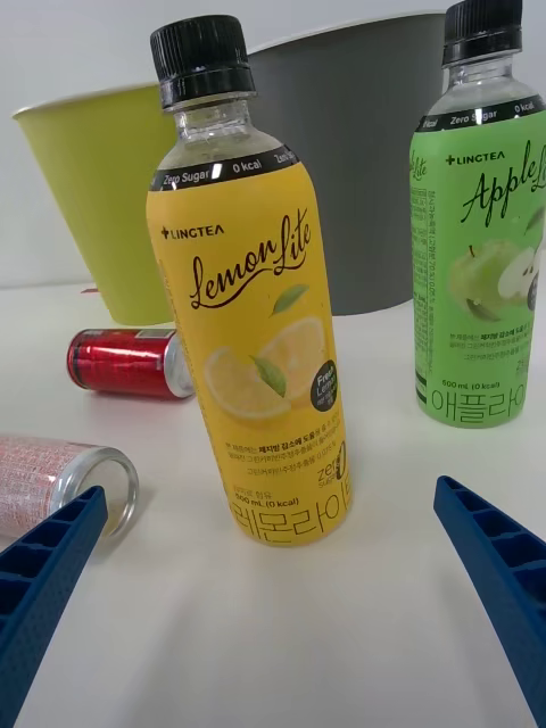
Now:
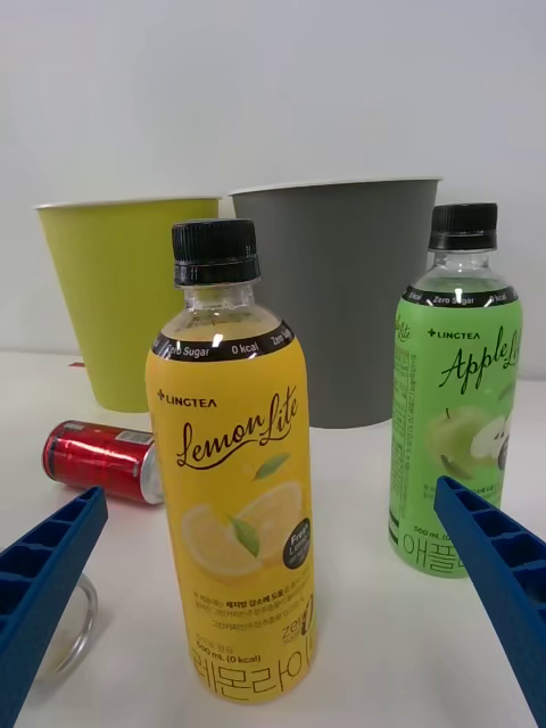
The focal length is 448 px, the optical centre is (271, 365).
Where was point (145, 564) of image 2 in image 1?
[179, 448]
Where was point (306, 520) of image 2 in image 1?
[331, 362]
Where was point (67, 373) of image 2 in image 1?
[80, 300]
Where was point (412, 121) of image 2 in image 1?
out of view
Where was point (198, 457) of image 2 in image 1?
[212, 294]
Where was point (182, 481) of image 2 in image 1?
[199, 325]
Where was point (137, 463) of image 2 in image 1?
[159, 357]
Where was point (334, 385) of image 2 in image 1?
[350, 267]
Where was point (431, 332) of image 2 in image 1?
[450, 160]
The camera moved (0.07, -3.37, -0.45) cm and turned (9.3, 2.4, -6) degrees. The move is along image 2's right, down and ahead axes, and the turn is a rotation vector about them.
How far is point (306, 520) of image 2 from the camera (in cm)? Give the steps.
Same point in image 1: (331, 362)
Lens distortion: small
Corrected for the turn = (331, 362) rotated by (-9.3, -2.4, 6) degrees = (309, 440)
Disparity in y = 440 - 520 = -80 px
Pixels from centre = 440 - 365 = 75 px
Depth = (focal length · move down - pixels from centre · move ahead) / disparity = (448 · (-3.37) - 75 · (-0.45)) / (-80) = (-1509.76 - (-33.75)) / (-80) = -1476.01 / (-80) = 18.5 cm
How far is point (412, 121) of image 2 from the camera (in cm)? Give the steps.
Same point in image 1: out of view, so can't triangulate
Depth ≈ 47.5 cm
